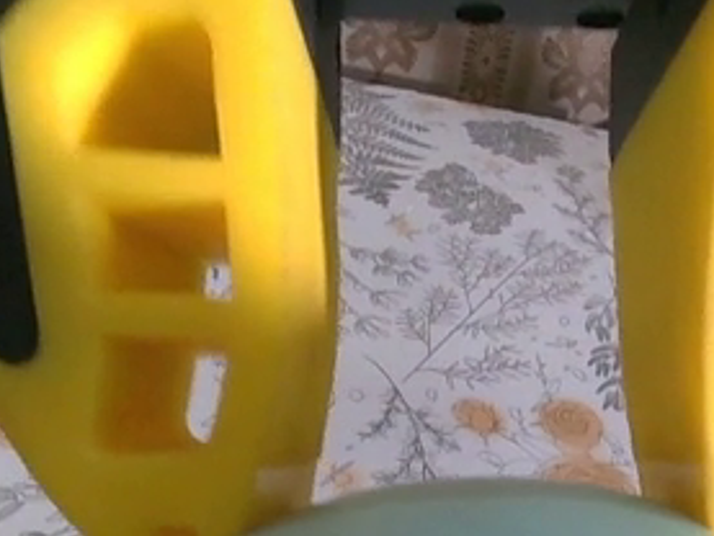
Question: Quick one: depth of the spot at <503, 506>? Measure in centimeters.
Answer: Maybe 7.6 centimeters.

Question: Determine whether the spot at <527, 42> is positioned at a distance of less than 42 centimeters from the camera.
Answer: No

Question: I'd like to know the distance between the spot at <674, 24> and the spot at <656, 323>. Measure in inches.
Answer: That's roughly 1.0 inches.

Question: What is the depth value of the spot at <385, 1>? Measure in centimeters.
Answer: 12.0 centimeters.

